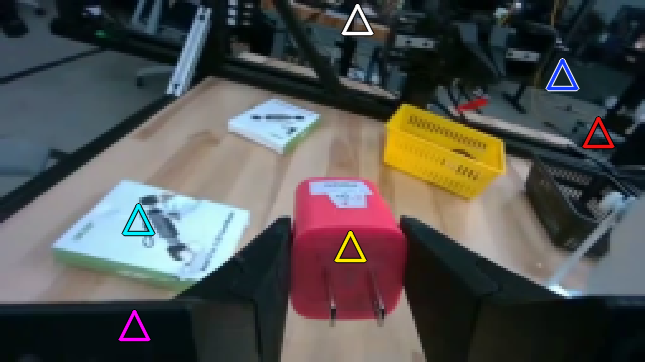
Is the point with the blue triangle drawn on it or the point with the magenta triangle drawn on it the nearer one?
The point with the magenta triangle drawn on it.
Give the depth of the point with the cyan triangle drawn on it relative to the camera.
0.250 m.
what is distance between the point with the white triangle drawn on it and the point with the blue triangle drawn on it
3.777 m.
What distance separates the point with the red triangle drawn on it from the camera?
3.289 m.
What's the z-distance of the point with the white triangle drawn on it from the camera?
1.423 m.
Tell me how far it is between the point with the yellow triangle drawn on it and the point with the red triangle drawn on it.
4.286 m.
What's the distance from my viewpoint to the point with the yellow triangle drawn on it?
0.089 m.
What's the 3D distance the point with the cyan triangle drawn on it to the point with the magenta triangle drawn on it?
0.246 m.
